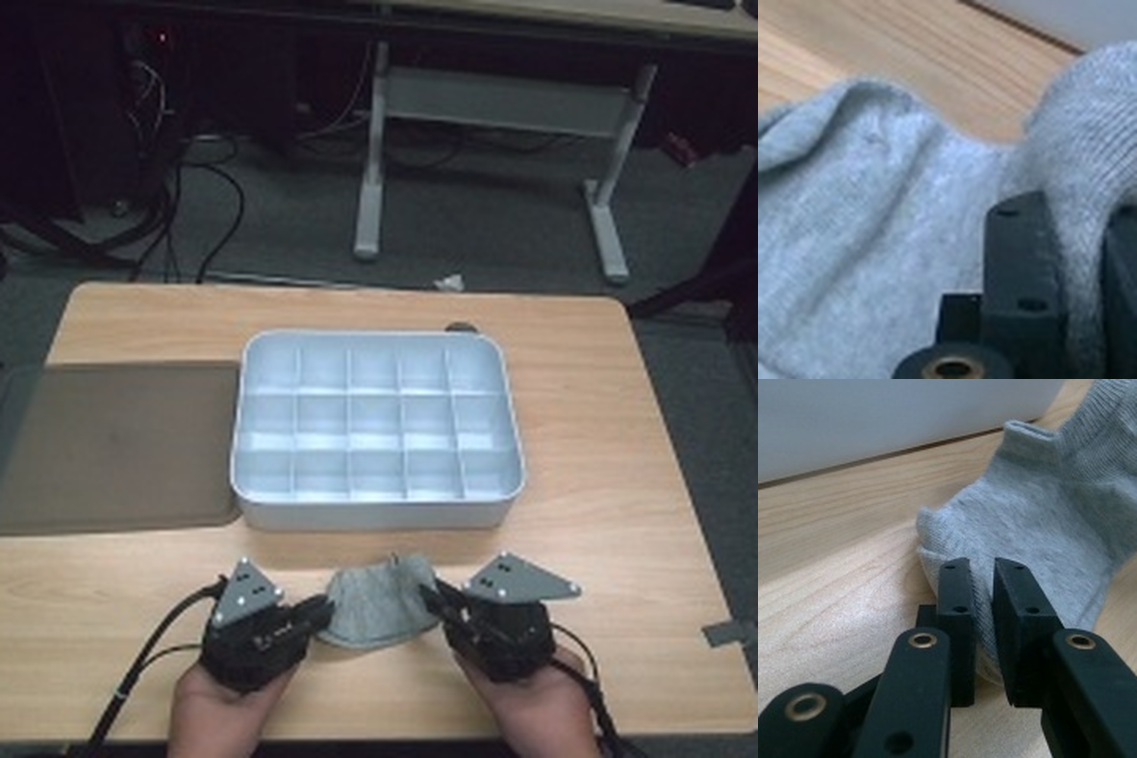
camera to the sock at 834,233 distance pls
0.174 meters
Estimate the distance from the camera to the surface at 1005,39.
0.230 meters
Is the separation between the surface at 803,264 and the camera under 0.33 meters?
Yes
